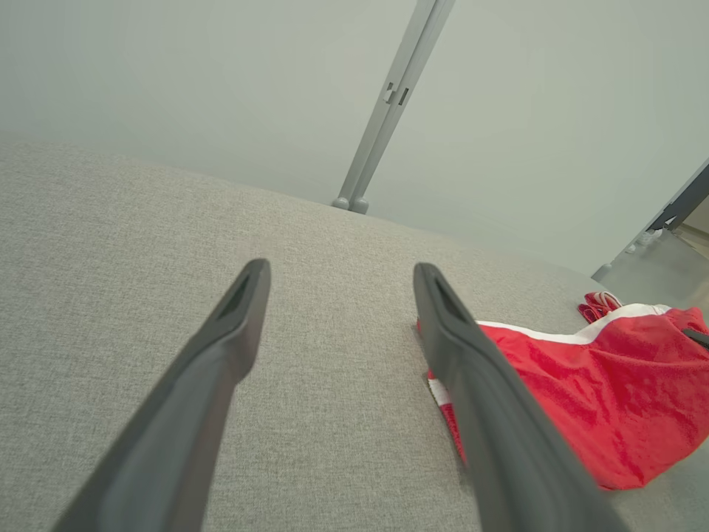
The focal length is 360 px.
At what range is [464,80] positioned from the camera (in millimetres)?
709

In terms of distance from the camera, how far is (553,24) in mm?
676

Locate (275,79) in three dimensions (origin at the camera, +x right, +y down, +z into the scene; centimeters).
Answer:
(-14.0, -33.4, 61.8)

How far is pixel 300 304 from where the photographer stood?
29.6 centimetres

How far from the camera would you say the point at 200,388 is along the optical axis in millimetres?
65

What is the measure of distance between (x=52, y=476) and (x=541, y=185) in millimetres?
1024

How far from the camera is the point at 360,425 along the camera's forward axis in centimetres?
23.9

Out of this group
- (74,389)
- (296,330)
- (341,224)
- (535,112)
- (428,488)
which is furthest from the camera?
(535,112)

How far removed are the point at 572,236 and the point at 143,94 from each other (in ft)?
3.69

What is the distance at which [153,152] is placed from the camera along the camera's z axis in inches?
25.41

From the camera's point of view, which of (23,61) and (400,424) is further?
(23,61)

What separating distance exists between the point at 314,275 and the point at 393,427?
146mm

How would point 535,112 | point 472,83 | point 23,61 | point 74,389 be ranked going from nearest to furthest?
point 74,389 < point 23,61 < point 472,83 < point 535,112

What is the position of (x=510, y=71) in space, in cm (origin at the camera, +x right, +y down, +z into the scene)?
(31.3, -39.1, 71.7)

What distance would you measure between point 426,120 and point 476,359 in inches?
29.74

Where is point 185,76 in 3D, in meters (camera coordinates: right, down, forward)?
(-0.290, -0.326, 0.580)

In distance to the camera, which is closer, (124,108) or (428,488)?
(428,488)

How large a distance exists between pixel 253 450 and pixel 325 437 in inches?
1.77

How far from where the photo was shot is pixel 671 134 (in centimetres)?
89.1

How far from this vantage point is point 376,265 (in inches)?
15.23

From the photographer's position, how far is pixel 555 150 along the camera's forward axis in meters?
0.86

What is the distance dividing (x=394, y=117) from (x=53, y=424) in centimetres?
70.7

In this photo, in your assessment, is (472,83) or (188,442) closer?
(188,442)
